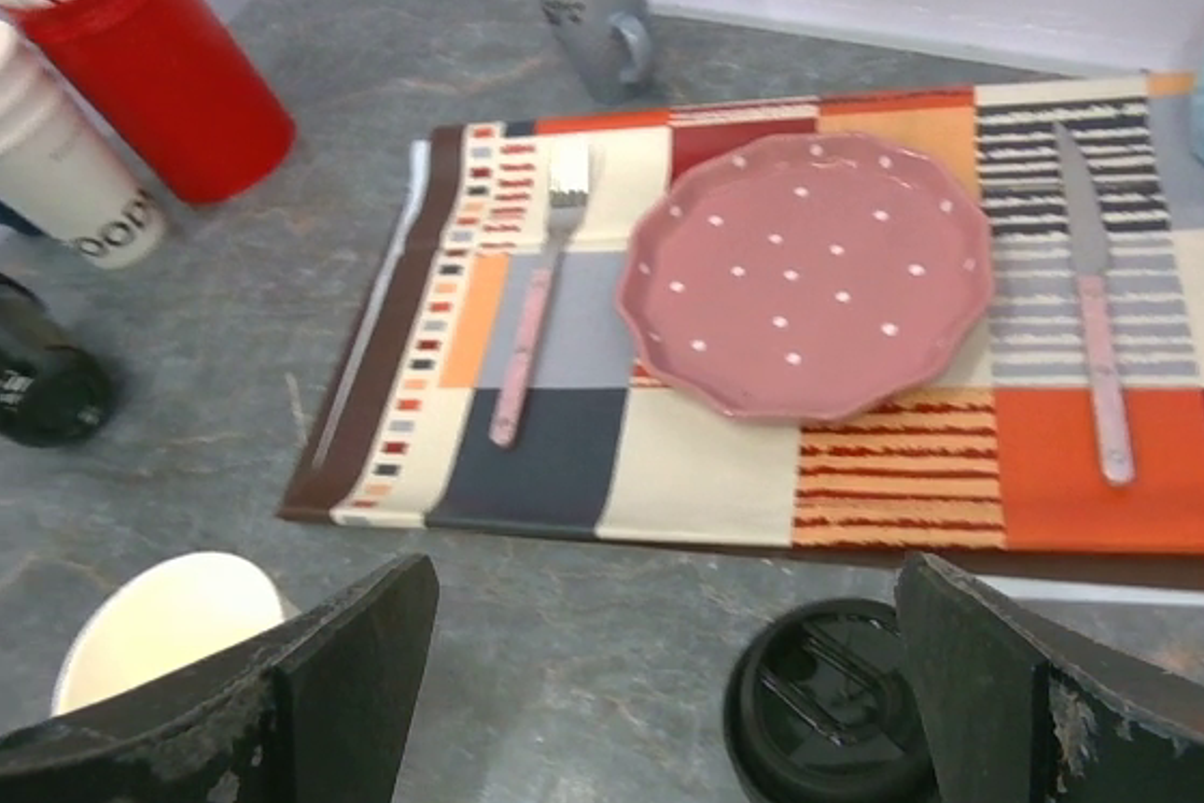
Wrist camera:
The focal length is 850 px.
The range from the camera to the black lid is 294 millimeters.
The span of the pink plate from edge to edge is 193 millimeters.
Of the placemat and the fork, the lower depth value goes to the placemat.
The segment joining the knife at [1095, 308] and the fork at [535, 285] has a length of 301 millimeters.
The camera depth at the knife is 412 millimeters.
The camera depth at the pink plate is 454 millimeters.
